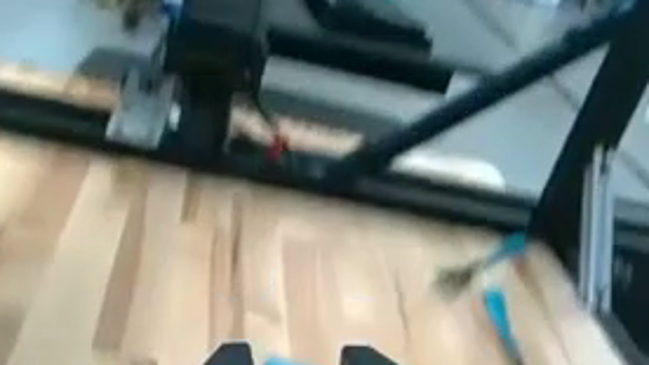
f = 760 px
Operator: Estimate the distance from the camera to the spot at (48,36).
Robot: 3263 mm
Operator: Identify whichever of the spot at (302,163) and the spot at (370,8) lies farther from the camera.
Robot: the spot at (370,8)
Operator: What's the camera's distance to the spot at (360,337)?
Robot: 551 mm
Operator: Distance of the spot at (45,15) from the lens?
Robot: 3496 mm
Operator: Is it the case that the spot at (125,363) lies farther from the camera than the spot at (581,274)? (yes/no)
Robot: no
